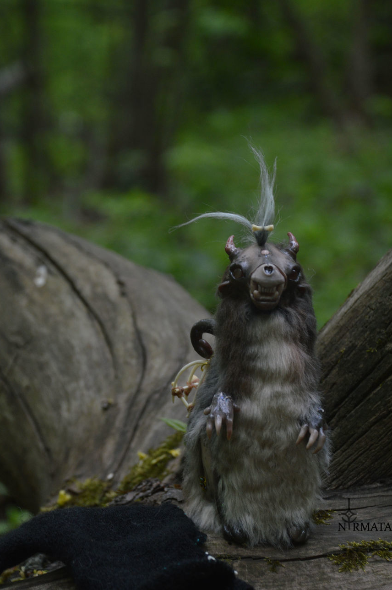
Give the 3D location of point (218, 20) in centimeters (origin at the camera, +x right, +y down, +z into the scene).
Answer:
(32, -385, 800)

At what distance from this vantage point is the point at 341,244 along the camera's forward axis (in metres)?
5.70

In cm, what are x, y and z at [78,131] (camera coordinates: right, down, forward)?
(-416, -577, 2002)

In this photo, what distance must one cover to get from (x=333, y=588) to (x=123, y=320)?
207 centimetres

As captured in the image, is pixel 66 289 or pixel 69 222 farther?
pixel 69 222

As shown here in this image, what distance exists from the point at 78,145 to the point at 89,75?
2.64m

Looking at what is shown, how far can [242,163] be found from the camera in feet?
26.0

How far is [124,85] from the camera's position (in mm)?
9713

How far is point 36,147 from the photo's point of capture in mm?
10657

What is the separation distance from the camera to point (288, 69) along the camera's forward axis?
39.8 ft

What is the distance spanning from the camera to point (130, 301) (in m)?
3.57

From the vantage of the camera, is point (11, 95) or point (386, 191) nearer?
point (386, 191)

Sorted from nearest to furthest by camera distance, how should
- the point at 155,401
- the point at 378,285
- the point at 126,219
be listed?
the point at 378,285, the point at 155,401, the point at 126,219

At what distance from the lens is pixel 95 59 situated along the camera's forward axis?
13.0 meters

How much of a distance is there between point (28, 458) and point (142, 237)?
11.0ft

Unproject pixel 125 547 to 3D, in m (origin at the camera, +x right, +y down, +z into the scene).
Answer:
(-0.22, 0.80, 1.76)

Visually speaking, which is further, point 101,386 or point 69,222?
point 69,222

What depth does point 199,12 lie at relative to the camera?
973 centimetres

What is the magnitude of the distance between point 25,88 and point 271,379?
10163mm

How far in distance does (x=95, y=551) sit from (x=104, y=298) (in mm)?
2047

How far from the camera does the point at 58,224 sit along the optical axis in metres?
7.25

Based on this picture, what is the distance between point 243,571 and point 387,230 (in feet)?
17.1

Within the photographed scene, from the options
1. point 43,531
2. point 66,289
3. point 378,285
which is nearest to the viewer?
point 43,531
